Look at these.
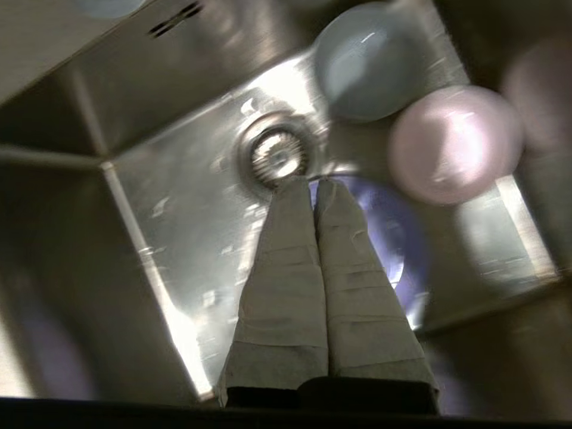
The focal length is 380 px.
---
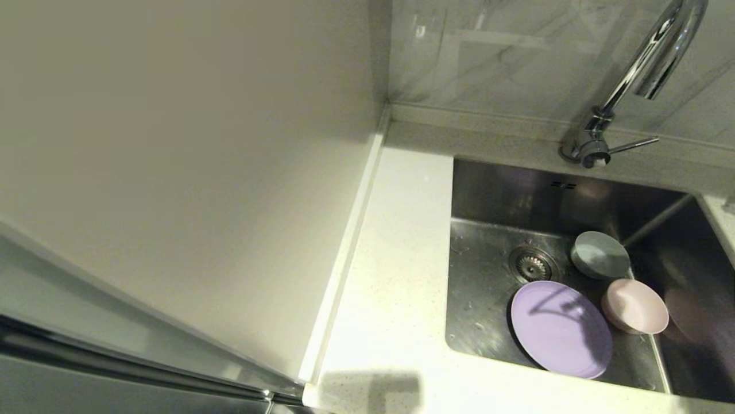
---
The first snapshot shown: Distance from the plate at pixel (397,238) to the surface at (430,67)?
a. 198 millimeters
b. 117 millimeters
a

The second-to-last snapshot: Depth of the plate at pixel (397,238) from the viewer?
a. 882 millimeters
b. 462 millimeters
b

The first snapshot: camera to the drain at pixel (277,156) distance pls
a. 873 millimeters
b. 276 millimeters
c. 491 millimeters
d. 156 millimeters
c

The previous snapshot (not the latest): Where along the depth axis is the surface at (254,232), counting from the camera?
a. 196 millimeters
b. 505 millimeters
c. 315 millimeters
b

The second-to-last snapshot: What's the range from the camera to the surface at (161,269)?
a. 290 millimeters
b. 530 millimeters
b

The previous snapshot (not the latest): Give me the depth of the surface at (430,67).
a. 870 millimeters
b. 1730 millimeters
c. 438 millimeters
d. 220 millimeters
c

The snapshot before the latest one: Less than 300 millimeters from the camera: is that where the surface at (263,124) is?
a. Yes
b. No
b

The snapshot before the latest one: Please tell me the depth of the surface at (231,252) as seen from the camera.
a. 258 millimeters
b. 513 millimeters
b

